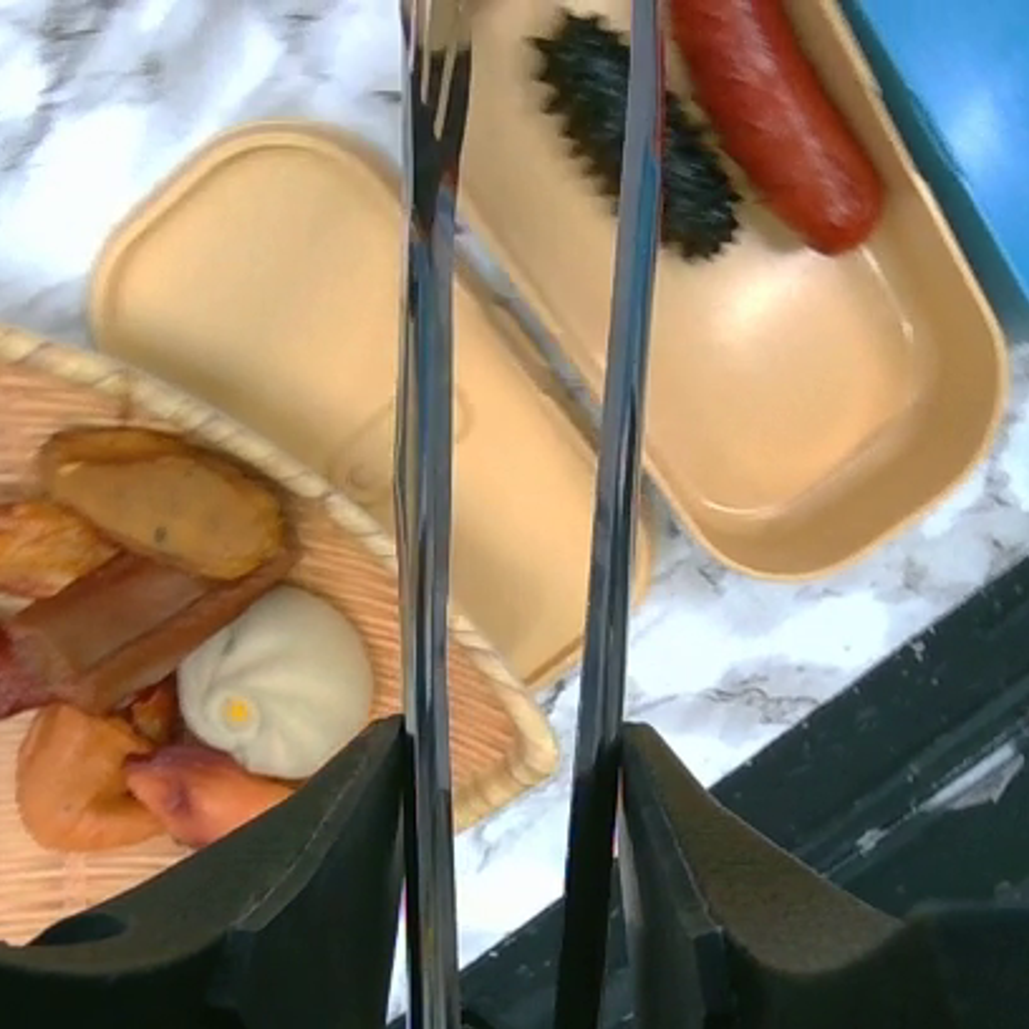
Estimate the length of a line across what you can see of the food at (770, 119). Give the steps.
True size: about 2.8 cm
Opposite edges: (724, 145), (823, 90)
Apparent size = sqrt((823 - 724)^2 + (145 - 90)^2) = 113 px
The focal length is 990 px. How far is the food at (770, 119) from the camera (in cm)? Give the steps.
Depth = focal length * true size / apparent size = 990 * 2.8 / 113 = 24.5 cm
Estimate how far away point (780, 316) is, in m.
0.303
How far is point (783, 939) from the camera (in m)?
0.071
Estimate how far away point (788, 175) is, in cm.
26.4
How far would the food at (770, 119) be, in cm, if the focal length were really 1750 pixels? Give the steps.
Depth = focal length * true size / apparent size = 1750 * 2.8 / 113 = 43.4 cm
